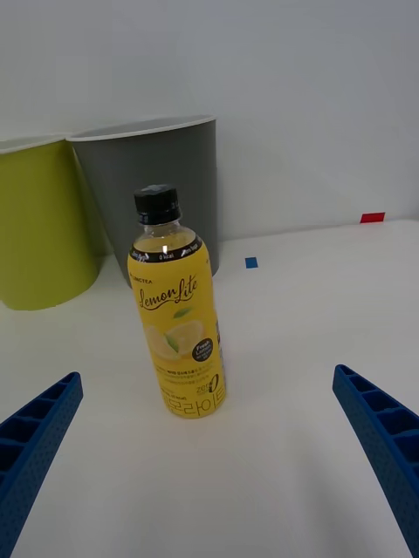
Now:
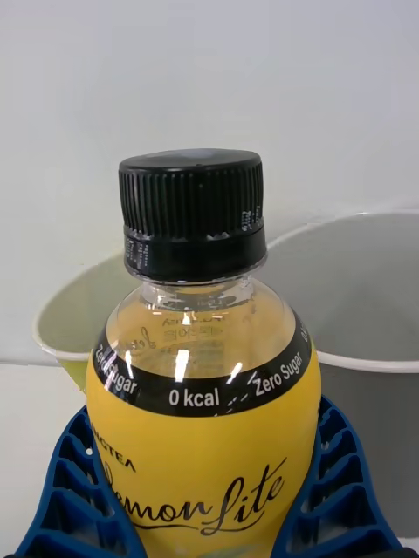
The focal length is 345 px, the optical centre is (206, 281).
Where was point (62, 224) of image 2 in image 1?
out of view
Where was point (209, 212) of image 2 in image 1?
moved
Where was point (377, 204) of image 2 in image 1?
[156, 111]
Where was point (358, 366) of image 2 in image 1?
[117, 135]
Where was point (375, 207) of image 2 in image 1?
[155, 113]
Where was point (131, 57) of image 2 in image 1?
out of view
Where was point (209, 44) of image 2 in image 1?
out of view
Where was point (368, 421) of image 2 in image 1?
[133, 181]
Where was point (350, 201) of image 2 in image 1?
[141, 109]
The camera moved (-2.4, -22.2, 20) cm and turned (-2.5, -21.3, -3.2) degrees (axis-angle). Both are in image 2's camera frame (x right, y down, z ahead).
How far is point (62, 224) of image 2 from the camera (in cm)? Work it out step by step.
In image 1: out of view, so can't triangulate
Estimated depth ≈ 45.1 cm
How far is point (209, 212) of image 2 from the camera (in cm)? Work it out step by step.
In image 1: it moved, so can't triangulate
Estimated depth ≈ 7.2 cm
